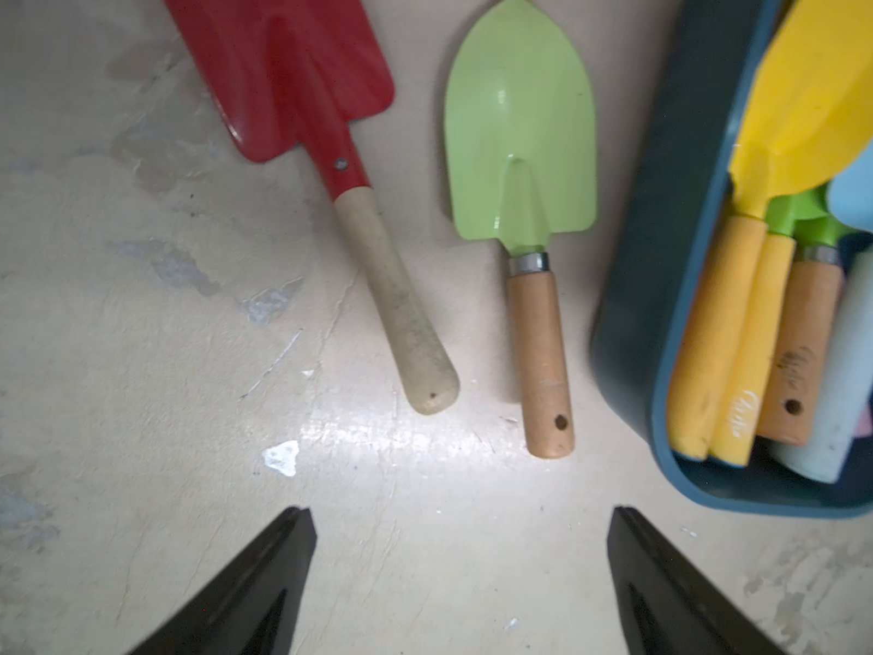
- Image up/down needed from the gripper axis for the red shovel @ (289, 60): Up.
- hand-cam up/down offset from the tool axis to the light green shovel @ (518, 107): Up 9.3 cm.
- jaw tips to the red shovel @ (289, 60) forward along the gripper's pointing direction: 10.2 cm.
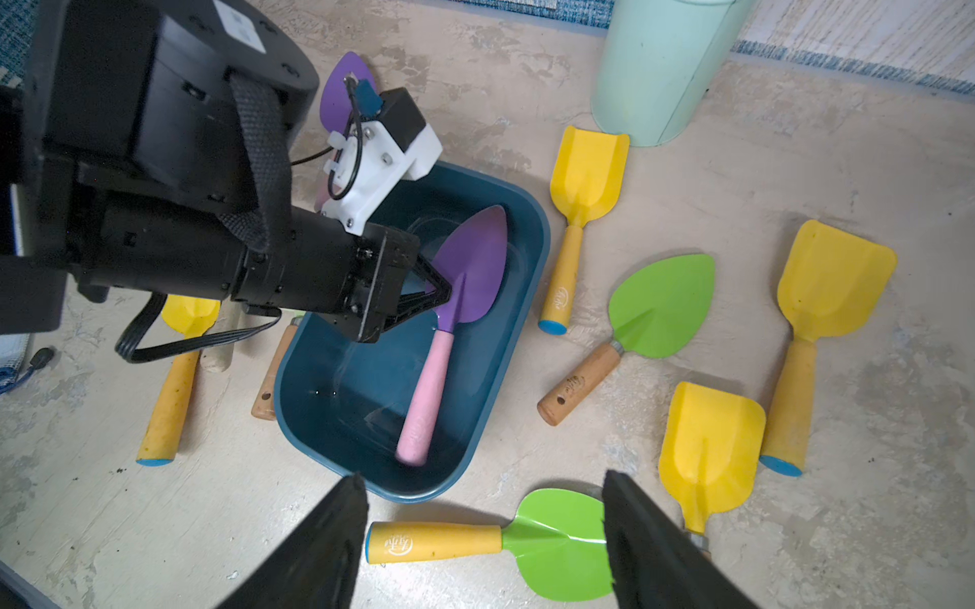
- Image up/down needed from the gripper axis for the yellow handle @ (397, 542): Down.
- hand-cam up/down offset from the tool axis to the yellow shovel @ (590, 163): Up 4.8 cm.
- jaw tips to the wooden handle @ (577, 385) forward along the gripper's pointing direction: 16.0 cm.
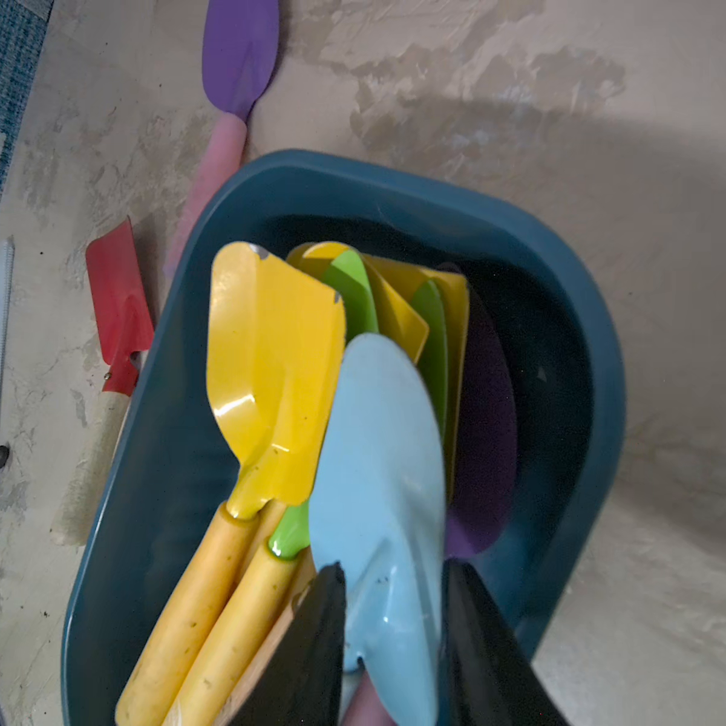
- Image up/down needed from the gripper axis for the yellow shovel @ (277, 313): Up.
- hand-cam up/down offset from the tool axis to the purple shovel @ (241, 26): Up 15.0 cm.
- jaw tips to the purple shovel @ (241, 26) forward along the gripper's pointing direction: 26.3 cm.
